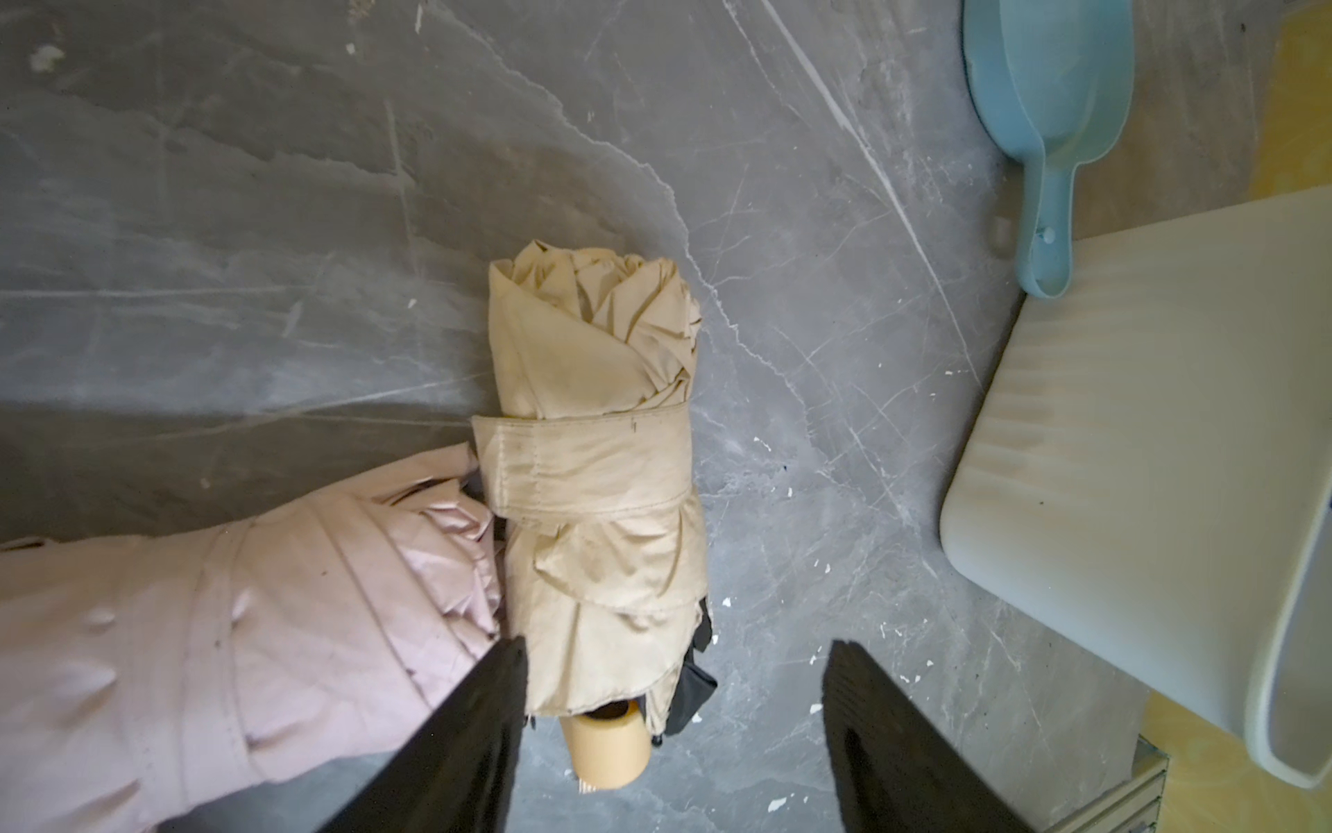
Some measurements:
Prompt: In a top-to-bottom list of what's in the photo, would the tan fabric umbrella near (594, 316) be placed ahead of the beige fabric umbrella near (229, 654)?
Response: yes

Prompt: Pushing a blind up over this picture from the bottom, which disappears first: the tan fabric umbrella near (594, 316) or the beige fabric umbrella near (229, 654)?
Response: the beige fabric umbrella

Prompt: If the camera photo were rotated 360 degrees, which side of the tan fabric umbrella near (594, 316) would the beige fabric umbrella near (229, 654) appear on: right or left?
Response: left

Prompt: Moving the deep white plastic storage box near (1135, 507) the greatest distance sideways to touch a side border, which border, left or right, would it touch?
Response: left

Prompt: To get the beige fabric umbrella near (229, 654) more centred, should the arm rotate the camera a bit right?
Response: no

